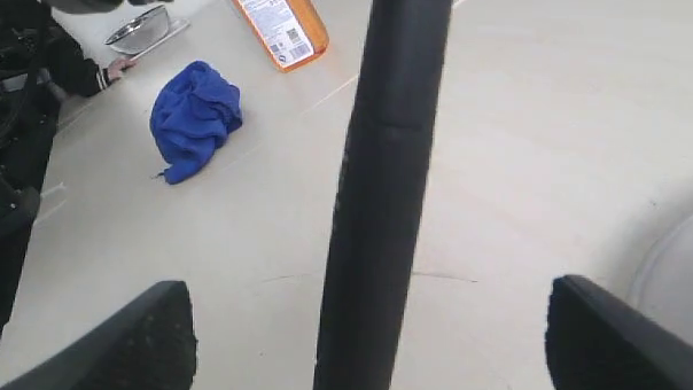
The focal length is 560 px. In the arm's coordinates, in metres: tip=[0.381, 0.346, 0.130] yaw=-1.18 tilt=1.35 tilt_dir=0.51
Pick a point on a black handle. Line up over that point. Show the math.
Black handle: at (379, 207)
Going straight down, the gripper lands at: (372, 320)
Error right in the image ≈ 0.012 m
Error up in the image ≈ 0.009 m
Image right, in the arm's axes = (cos(yaw), sin(yaw)) = (cos(-1.18), sin(-1.18)) = (0.381, -0.925)
Image up, in the arm's axes = (-sin(yaw), cos(yaw)) = (0.925, 0.381)
Move = error right × image right + error up × image up = 0.012 × (0.381, -0.925) + 0.009 × (0.925, 0.381) = (0.013, -0.008) m
New position = tip + move = (0.381, 0.346) + (0.013, -0.008) = (0.394, 0.338) m
Length of the move = √(0.013² + (-0.008)²) = 0.015 m
Lined up before moving (within 0.02 m)? 0.015 < 0.02, so yes
